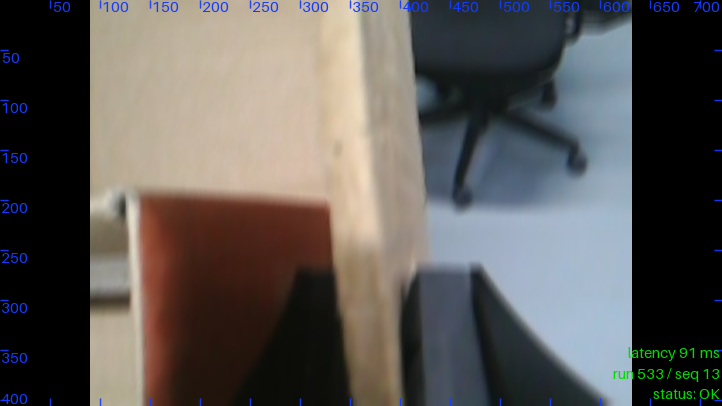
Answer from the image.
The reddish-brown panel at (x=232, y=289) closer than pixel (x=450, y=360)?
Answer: no
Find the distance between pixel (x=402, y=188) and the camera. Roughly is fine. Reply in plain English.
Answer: The depth of pixel (x=402, y=188) is 5 in.
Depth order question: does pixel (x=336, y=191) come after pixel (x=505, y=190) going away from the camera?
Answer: no
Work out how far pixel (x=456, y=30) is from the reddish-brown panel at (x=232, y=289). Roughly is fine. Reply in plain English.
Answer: As the crow flies, pixel (x=456, y=30) to the reddish-brown panel at (x=232, y=289) is 52 in.
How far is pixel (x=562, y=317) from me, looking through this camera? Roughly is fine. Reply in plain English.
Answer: Pixel (x=562, y=317) lies at roughly 52 in from the camera.
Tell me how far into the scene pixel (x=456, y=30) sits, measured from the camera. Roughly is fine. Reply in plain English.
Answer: Pixel (x=456, y=30) lies at roughly 55 in from the camera.
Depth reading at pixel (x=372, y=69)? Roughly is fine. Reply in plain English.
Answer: Pixel (x=372, y=69) sits 4 in from the camera.
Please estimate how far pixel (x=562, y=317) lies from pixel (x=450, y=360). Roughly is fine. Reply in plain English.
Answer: As the crow flies, pixel (x=562, y=317) to pixel (x=450, y=360) is 52 in.
